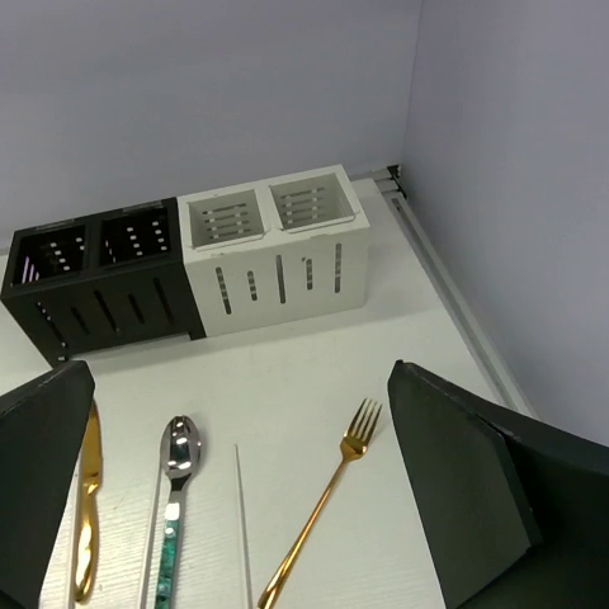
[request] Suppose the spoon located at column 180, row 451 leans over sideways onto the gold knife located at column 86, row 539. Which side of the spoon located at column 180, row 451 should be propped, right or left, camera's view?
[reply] left
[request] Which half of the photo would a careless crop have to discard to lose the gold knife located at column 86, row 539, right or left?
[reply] left
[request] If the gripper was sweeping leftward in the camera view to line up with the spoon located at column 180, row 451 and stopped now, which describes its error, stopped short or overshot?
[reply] stopped short
